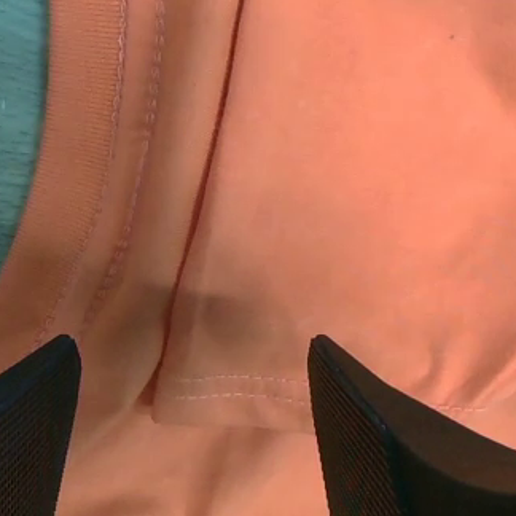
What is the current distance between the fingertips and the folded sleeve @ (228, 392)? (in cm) 3.3 centimetres
